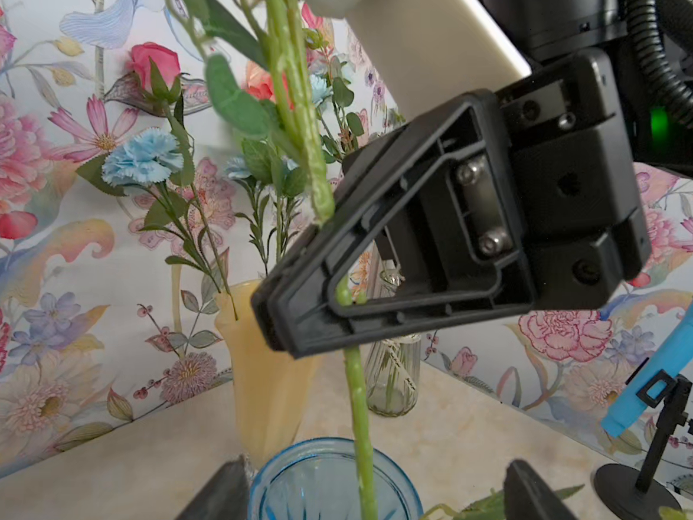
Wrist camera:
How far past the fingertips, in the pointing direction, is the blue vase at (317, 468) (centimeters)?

10 centimeters

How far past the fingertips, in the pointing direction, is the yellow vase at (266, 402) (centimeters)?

25 centimeters

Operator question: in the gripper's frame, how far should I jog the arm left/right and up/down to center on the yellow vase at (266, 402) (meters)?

Left 0.12 meters, down 0.23 meters

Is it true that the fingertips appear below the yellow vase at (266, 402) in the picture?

Yes

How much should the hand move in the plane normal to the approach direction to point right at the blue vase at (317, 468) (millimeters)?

Left 37 millimeters, down 134 millimeters

